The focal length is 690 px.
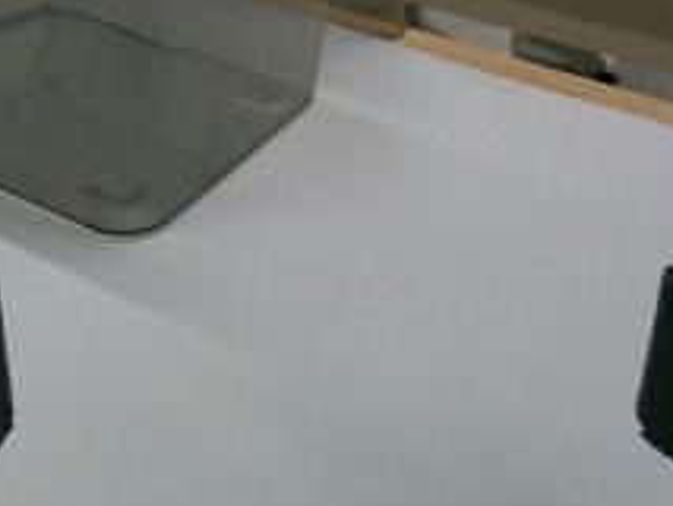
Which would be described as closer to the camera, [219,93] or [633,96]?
[219,93]

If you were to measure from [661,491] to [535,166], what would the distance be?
175 mm

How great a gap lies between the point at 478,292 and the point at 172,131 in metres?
0.12

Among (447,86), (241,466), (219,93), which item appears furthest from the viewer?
(447,86)

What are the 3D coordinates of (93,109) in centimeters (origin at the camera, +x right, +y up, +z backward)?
(-7.8, 4.6, -21.1)

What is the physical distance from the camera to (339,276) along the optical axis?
0.25m

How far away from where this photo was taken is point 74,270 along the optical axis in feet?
0.74

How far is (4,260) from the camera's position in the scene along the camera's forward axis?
22.3cm

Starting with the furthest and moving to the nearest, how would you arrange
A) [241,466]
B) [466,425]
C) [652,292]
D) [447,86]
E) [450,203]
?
[447,86], [450,203], [652,292], [466,425], [241,466]

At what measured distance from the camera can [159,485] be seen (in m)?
0.17

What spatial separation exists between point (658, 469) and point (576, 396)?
0.096ft

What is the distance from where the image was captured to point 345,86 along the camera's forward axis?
37.5 cm

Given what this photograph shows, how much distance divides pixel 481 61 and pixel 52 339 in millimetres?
366

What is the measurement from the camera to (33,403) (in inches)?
7.15

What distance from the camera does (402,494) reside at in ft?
0.60

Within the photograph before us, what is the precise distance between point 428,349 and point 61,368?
4.50 inches

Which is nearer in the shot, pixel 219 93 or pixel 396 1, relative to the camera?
pixel 219 93

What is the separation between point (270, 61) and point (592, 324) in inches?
6.27

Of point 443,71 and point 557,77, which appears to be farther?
point 557,77

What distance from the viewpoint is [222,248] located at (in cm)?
25.0

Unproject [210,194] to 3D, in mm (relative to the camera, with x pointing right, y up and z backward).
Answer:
(-52, 24, -275)

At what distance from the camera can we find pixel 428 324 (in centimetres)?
23.6

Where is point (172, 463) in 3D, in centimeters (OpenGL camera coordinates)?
(-4.3, -5.5, -17.6)
